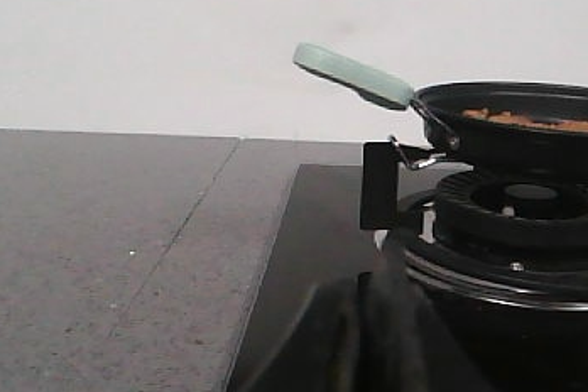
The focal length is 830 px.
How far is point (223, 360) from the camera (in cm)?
35.5
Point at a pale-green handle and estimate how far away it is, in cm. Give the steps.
Location: (386, 90)
Edge pixels: (296, 51), (411, 101)
Apparent size = √((411 - 296)² + (101 - 51)²) = 125 px
Physical size ≈ 6.3 cm
Distance = focal length · physical size / apparent size = 830 · 6.3 / 125 = 41.8 cm
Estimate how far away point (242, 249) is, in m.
0.483
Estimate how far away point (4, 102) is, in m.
0.739
